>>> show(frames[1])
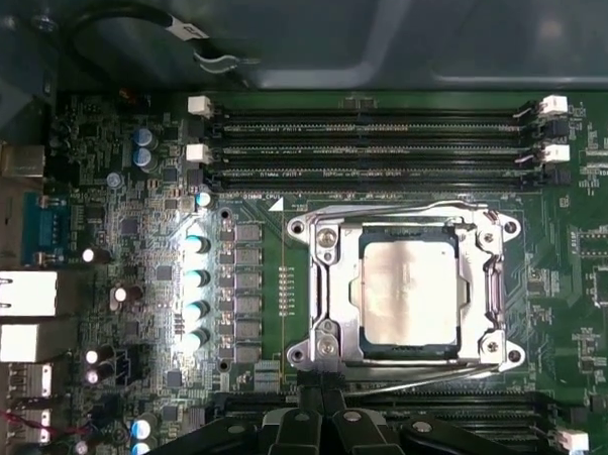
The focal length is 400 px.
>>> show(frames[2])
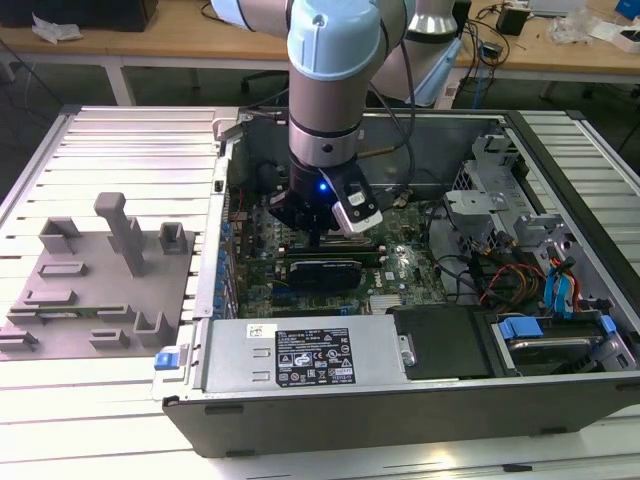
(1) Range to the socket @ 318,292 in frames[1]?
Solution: 17.4 cm
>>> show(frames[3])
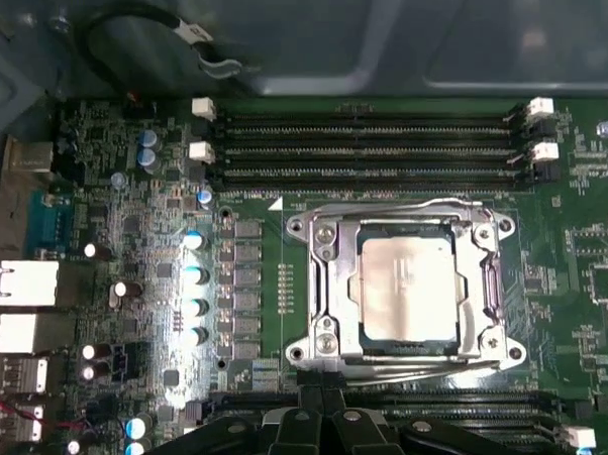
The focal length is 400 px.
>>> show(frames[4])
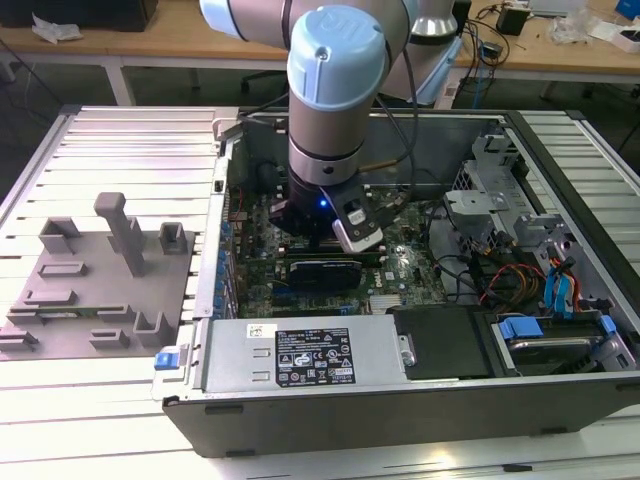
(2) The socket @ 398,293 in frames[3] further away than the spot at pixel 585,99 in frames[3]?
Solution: no
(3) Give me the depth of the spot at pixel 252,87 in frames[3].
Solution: 19.2 cm
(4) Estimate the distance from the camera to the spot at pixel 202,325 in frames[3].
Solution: 17.4 cm
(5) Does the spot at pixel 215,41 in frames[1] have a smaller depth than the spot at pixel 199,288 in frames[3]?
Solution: yes
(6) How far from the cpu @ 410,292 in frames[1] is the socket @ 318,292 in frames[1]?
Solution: 3.9 cm
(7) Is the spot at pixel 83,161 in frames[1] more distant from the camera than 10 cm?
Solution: yes
